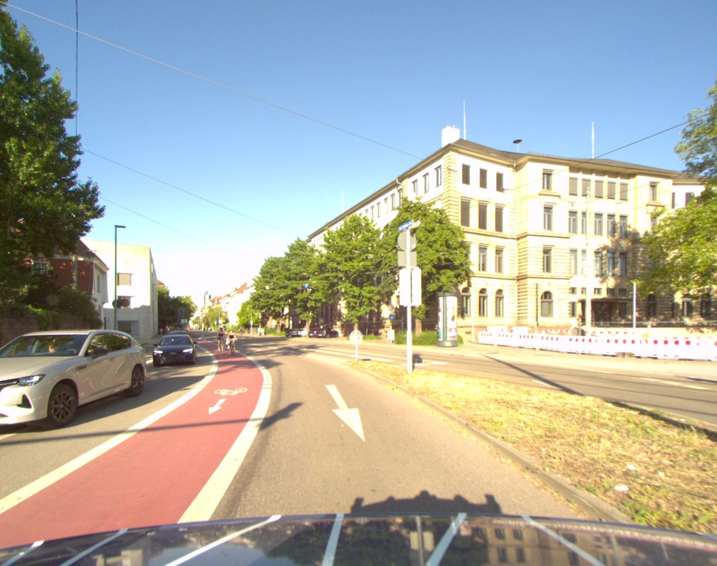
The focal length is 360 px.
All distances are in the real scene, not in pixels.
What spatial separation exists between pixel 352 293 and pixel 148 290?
32.3 metres

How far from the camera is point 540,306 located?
3939 cm

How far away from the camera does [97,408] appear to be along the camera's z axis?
25.1 ft

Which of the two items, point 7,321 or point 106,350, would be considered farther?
point 7,321

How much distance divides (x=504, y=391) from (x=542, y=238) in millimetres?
36394

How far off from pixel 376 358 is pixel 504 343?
14732 mm

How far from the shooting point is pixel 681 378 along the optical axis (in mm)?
11917

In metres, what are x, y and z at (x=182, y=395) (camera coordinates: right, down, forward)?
(-4.75, 3.00, 9.11)

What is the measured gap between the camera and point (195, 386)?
10571mm

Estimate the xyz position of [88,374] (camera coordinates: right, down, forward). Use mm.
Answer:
(-5198, 1745, 6490)

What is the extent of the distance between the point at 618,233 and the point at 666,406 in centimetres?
4405

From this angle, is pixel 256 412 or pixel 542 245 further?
pixel 542 245

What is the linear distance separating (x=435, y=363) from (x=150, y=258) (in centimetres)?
5069

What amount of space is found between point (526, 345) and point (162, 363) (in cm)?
2376

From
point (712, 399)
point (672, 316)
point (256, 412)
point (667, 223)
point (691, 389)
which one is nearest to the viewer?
point (256, 412)

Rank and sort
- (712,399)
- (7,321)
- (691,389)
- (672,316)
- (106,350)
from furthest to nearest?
(672,316), (7,321), (691,389), (712,399), (106,350)

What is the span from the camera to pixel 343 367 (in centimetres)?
1436

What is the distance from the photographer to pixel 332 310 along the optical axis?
6321 centimetres

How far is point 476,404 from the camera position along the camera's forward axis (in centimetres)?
690

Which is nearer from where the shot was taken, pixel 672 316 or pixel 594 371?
pixel 594 371

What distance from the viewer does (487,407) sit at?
6655mm

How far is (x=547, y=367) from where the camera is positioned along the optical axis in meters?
15.2

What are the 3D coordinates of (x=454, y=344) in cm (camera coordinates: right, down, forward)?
(754, 491, 2851)
